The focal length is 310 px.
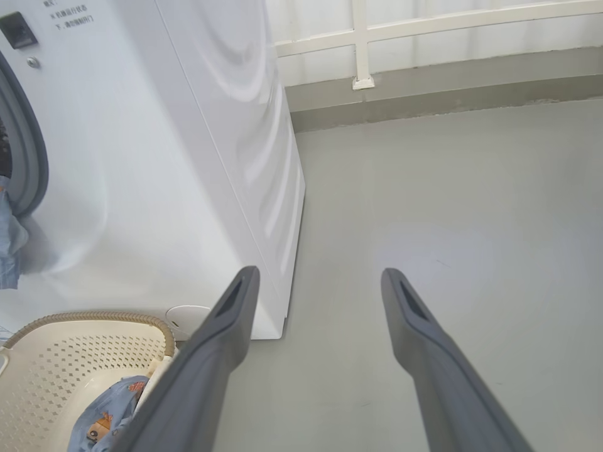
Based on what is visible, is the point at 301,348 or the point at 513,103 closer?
the point at 301,348

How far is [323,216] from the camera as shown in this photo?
686 millimetres

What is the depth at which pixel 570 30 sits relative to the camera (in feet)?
3.015

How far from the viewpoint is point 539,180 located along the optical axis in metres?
0.631

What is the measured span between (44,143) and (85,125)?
0.064 m

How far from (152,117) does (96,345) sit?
408 mm

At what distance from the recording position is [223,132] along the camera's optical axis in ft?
1.069

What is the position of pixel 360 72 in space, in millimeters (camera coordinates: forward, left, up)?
(962, -184, 478)

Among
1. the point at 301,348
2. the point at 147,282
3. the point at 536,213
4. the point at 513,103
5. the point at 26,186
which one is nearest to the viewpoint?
the point at 26,186

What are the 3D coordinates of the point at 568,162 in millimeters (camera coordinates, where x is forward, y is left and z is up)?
(651, -584, 138)

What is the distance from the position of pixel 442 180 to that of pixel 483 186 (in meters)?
0.084

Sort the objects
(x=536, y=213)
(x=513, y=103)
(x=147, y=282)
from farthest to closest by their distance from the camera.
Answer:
(x=513, y=103), (x=536, y=213), (x=147, y=282)

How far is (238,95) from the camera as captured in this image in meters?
0.366

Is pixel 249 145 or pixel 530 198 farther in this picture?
pixel 530 198

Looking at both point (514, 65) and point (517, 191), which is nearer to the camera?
point (517, 191)

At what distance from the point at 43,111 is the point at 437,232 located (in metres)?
0.586

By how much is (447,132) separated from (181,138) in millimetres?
796

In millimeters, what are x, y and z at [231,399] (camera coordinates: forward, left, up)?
(435, 97, -243)

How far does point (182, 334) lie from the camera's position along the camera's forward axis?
1.579ft

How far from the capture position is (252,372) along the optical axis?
45.8 centimetres

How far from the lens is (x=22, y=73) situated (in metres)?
0.239

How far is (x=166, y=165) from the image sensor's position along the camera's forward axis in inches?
10.49

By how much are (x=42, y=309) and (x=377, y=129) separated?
2.906 feet
